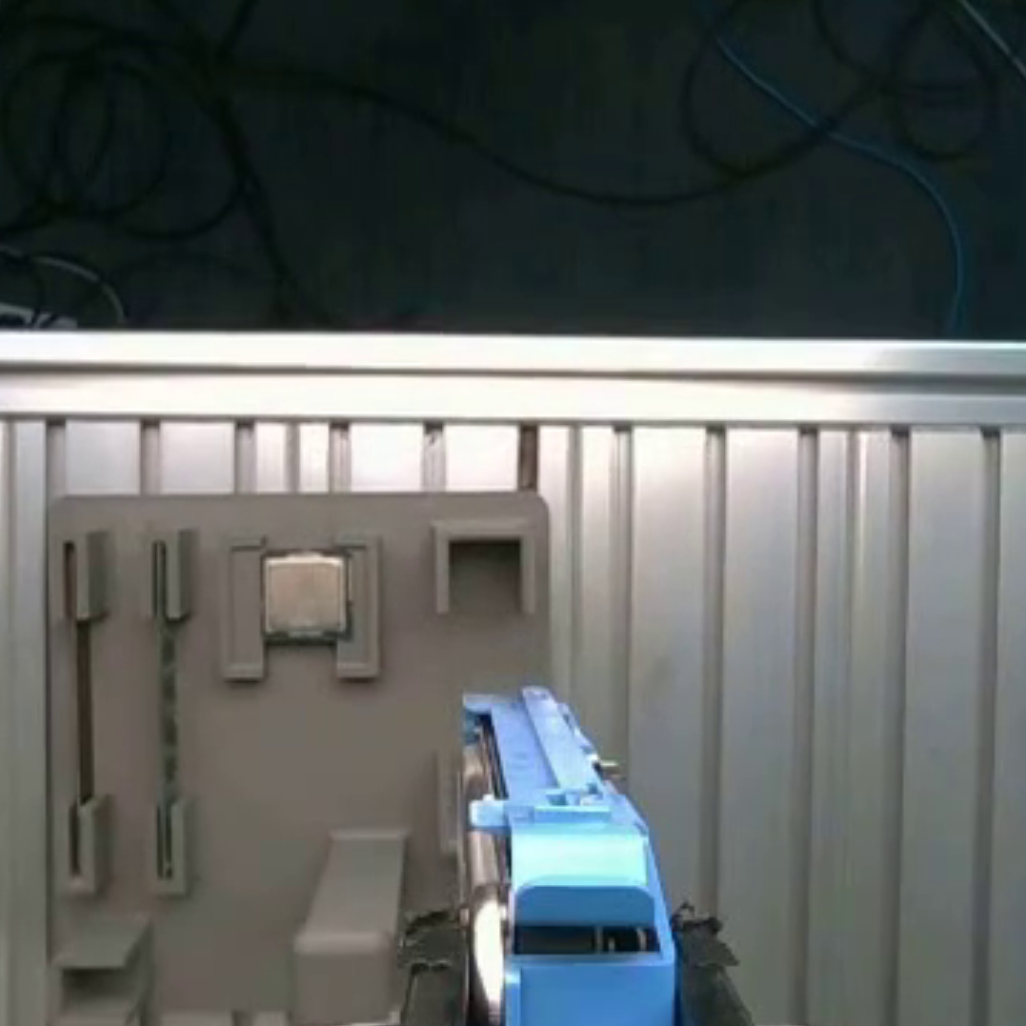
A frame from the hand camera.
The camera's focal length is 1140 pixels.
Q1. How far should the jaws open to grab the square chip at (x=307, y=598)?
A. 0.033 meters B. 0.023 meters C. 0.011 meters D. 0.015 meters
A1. A

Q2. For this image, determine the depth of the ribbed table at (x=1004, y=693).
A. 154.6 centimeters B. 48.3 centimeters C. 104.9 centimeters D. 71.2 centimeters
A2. B

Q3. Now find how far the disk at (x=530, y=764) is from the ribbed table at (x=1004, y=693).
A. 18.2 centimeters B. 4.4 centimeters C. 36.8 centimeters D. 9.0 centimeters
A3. C

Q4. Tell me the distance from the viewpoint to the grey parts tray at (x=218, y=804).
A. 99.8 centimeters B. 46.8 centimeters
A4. B

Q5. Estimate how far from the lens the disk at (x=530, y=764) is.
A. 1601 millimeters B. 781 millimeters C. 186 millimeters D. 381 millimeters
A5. C

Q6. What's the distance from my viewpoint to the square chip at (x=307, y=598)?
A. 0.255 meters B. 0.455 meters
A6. B

